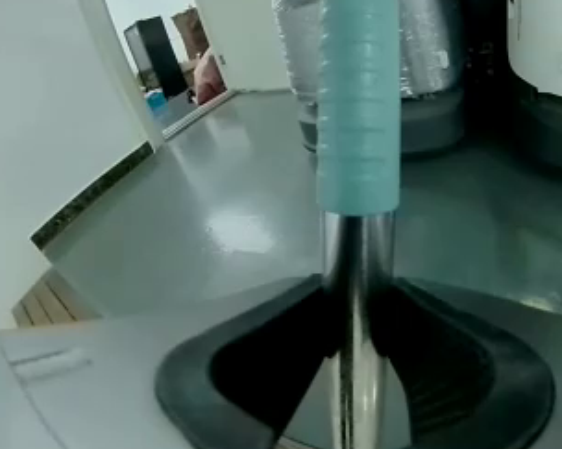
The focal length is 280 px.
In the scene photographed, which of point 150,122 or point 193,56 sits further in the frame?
point 193,56

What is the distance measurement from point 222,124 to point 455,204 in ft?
5.297

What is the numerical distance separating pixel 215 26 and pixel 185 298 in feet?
7.187

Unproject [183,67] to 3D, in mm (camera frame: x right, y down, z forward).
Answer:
(-1528, -2157, 3678)

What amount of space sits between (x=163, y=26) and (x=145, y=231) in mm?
3377

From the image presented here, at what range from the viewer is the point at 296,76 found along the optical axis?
890mm

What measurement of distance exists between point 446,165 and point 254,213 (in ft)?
2.184

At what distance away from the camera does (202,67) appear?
2401 mm

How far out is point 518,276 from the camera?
1.513 ft

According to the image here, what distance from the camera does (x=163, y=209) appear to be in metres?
1.246

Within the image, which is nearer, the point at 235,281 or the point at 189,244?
the point at 235,281

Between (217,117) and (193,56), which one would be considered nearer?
(217,117)

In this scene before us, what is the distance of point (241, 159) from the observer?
1.339 metres

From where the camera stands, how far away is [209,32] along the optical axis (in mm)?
2089

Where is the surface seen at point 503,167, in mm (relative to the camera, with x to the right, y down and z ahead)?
(654, -134, 646)

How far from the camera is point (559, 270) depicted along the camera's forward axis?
41.7 centimetres

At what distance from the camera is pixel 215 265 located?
88.4 centimetres

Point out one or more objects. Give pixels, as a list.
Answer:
- teal grip [361, 69]
- pole [355, 361]
